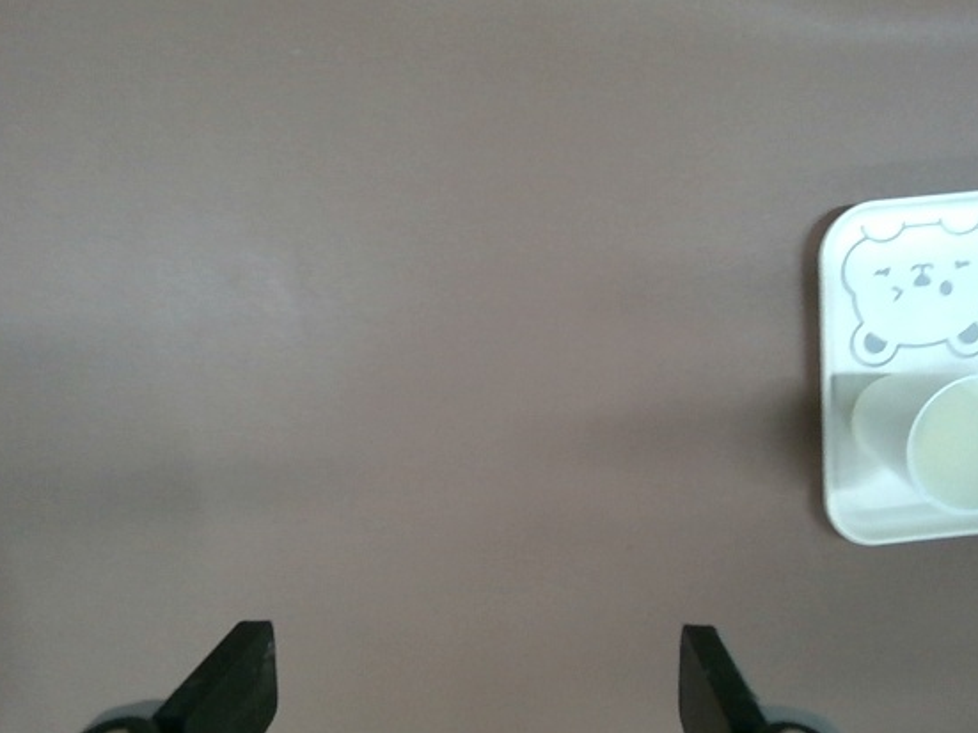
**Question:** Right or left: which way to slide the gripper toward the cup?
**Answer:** right

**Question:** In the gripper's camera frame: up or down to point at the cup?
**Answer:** up

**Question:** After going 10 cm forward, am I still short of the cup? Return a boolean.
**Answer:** true

